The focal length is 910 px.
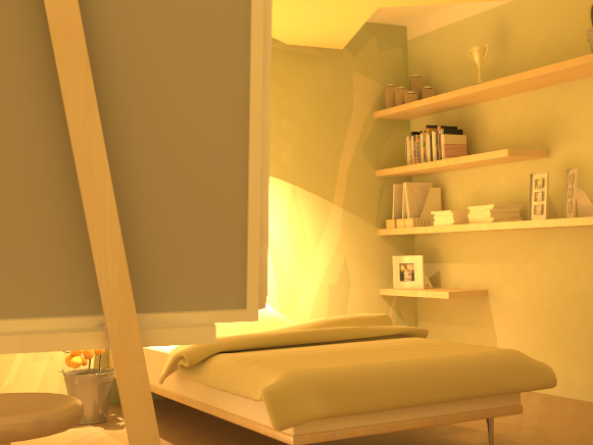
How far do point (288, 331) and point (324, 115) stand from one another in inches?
89.7

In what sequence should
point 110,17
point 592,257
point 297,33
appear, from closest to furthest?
1. point 110,17
2. point 592,257
3. point 297,33

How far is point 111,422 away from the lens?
4.67 m

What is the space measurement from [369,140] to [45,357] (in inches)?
100

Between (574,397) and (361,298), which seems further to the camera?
(361,298)

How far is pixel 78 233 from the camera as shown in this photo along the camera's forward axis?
1.50 m

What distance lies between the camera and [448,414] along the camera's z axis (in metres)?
3.51

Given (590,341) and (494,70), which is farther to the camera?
(494,70)

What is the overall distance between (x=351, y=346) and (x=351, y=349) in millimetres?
122

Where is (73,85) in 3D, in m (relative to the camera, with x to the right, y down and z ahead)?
(-0.34, -0.21, 1.38)

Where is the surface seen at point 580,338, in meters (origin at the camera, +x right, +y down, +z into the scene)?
(1.54, 0.63, 4.94)

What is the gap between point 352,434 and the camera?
10.8 ft

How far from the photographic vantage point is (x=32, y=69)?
56.4 inches

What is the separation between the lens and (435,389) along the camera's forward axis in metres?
3.42

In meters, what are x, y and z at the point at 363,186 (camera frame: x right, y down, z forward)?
(0.45, -0.25, 6.10)

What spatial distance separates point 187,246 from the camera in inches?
60.8

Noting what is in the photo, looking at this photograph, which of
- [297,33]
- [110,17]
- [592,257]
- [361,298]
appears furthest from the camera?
[361,298]

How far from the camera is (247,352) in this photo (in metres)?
3.84

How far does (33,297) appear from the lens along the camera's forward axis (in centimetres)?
150

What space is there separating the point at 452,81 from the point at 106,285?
15.6 ft

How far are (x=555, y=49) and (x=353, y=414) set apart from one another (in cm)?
274

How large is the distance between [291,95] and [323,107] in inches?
9.6
